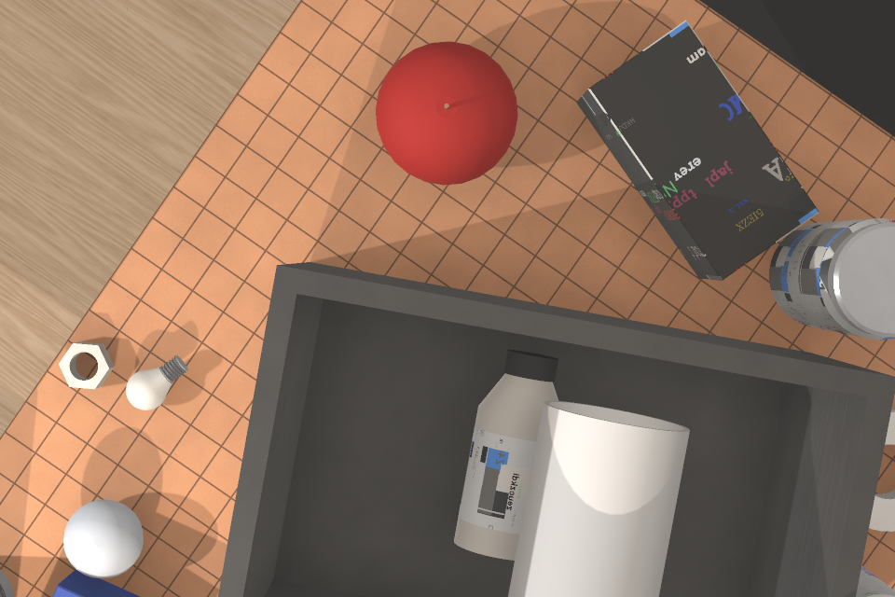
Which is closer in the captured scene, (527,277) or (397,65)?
(397,65)

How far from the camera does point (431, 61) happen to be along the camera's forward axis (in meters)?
0.809

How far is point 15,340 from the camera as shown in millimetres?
1615

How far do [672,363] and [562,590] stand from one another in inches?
6.69

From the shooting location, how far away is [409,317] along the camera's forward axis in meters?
0.876

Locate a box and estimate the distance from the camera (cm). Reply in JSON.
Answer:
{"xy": [696, 155], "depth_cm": 80.0}

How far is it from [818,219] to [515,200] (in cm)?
17.9

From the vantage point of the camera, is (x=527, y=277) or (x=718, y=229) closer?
(x=718, y=229)

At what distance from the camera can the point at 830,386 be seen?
71.0cm

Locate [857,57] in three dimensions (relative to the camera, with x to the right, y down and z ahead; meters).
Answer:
(0.341, -0.201, 1.241)

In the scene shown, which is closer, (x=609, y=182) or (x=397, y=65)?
(x=397, y=65)

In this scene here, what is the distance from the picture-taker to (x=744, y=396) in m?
0.877

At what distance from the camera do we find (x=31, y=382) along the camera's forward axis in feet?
5.305

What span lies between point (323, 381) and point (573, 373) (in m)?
0.148

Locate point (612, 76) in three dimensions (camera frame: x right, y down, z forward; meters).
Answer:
(0.089, -0.119, 0.798)

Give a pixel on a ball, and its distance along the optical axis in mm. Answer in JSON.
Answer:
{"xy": [103, 538], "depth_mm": 839}

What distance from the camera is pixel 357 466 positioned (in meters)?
0.879

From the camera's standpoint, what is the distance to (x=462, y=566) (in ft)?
2.889

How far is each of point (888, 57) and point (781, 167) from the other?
44.0 centimetres
